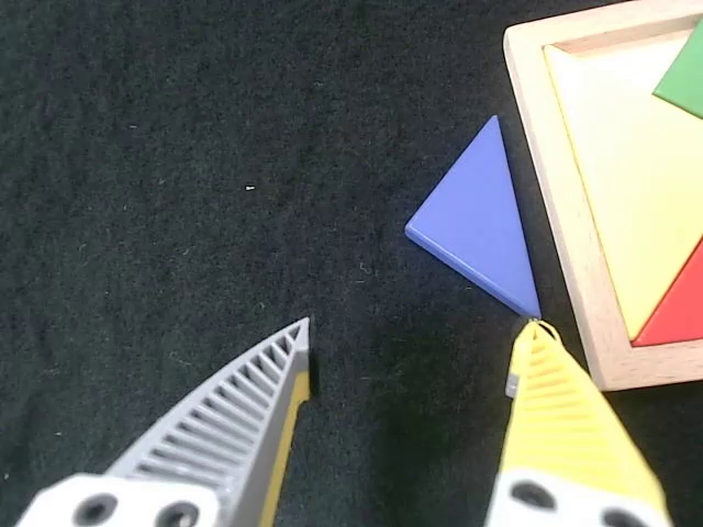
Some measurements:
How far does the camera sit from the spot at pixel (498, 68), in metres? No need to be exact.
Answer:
Around 0.17 m.
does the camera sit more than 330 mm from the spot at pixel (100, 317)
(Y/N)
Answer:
N.
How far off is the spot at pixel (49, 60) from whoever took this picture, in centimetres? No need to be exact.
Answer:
20 cm or so.
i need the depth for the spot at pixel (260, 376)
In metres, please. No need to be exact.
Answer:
I'd estimate 0.11 m.
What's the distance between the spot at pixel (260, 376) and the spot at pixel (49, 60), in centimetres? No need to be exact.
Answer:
They're about 17 cm apart.
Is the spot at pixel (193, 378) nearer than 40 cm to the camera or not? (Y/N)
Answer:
Y.
